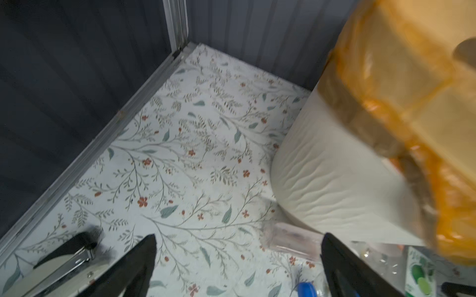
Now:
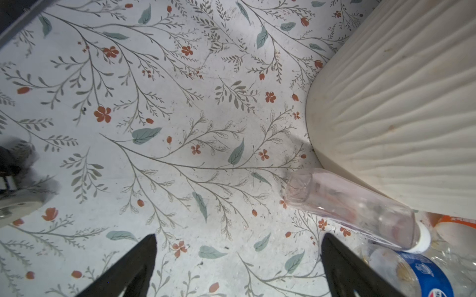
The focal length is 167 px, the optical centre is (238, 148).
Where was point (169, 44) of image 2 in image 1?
[181, 151]
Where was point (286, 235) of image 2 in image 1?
[267, 272]
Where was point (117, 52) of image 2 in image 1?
[150, 161]
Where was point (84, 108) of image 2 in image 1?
[131, 199]
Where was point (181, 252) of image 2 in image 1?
[194, 292]
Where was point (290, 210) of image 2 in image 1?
[267, 252]
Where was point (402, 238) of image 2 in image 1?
hidden
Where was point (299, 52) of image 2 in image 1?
[262, 140]
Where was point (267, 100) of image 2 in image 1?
[244, 176]
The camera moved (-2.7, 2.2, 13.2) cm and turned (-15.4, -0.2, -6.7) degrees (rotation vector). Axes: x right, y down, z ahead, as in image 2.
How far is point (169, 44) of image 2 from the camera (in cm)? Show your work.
In image 1: (181, 151)
Lens distortion: small, but non-square pixels can throw off triangulation
Depth: about 22.2 cm
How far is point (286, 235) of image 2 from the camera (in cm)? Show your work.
In image 1: (267, 272)
Lens distortion: small, but non-square pixels can throw off triangulation
Depth: about 20.7 cm
